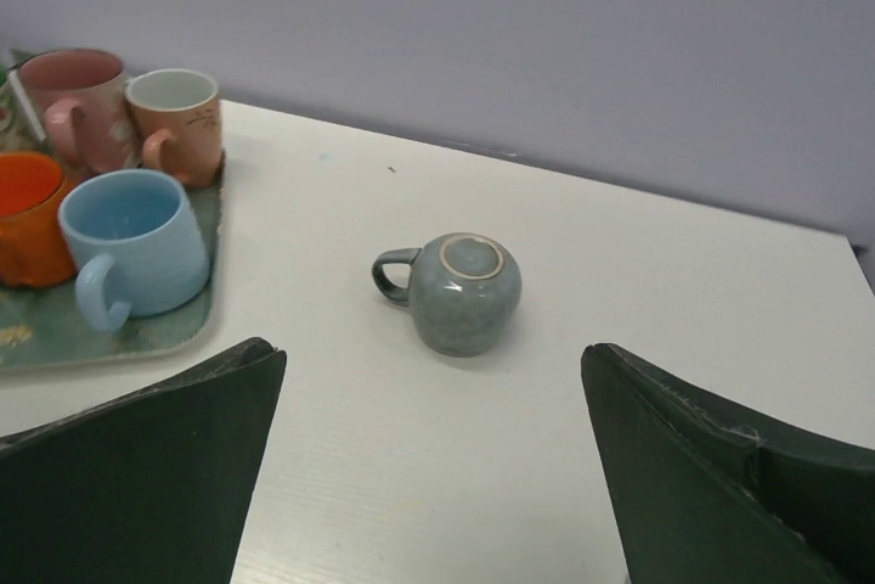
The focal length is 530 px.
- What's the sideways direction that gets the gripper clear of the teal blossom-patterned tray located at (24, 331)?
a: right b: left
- a
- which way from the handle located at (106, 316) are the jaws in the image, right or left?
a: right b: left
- a
